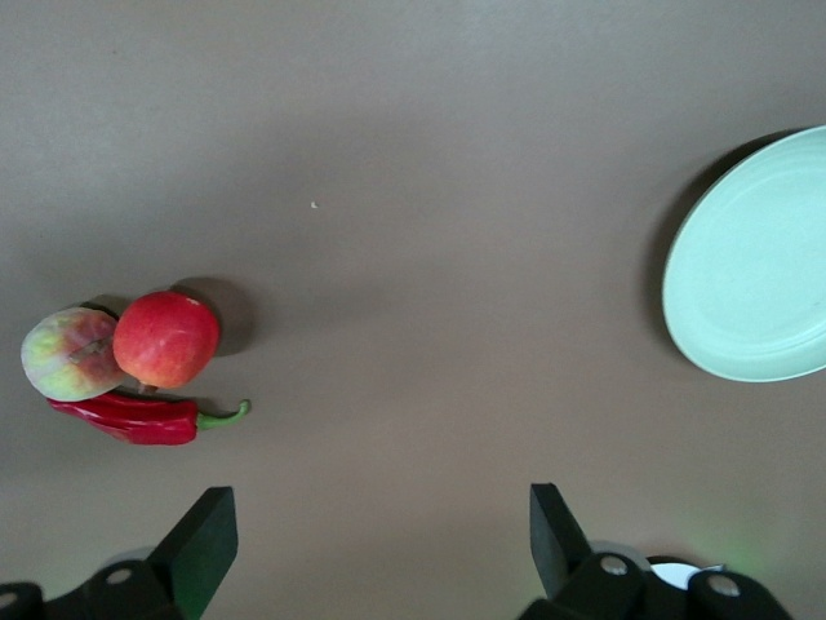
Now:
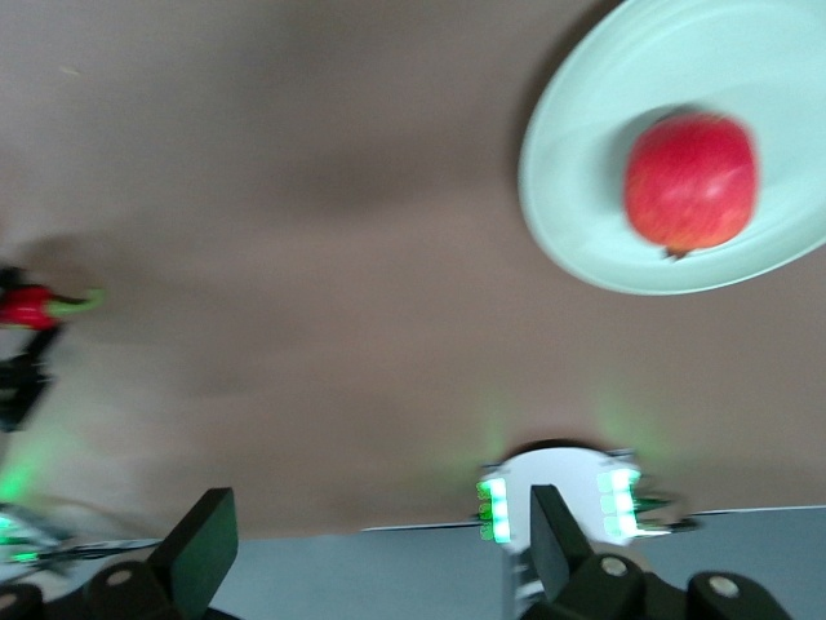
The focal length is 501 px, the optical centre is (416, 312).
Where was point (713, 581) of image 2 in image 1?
on the gripper
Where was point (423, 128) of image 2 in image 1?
[576, 251]
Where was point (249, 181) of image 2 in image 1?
[426, 294]
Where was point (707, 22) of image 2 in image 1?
[776, 181]
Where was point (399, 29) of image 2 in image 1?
[572, 181]
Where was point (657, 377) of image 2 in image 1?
[742, 476]
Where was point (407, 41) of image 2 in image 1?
[575, 190]
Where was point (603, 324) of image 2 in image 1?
[698, 421]
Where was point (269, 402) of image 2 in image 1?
[368, 529]
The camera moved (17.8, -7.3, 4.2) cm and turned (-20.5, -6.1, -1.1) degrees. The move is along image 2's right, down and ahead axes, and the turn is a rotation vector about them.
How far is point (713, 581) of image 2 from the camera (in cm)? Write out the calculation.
In image 1: it moves with the camera, so can't triangulate
Depth: about 9.6 cm
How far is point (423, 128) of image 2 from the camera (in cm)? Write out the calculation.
In image 1: (576, 251)
Lens distortion: small
Corrected for the turn = (576, 251) rotated by (20.5, 6.1, 1.1) degrees = (665, 48)
Parallax in x = 665 - 423 = 242 px
Pixels from centre = 665 - 416 = 249 px
Depth = (focal length * move right - pixels from centre * move ahead) / parallax = (501 * 17.8 - 249 * 4.2) / 242 = (8917.8 - 1045.8) / 242 = 7872 / 242 = 32.5 cm
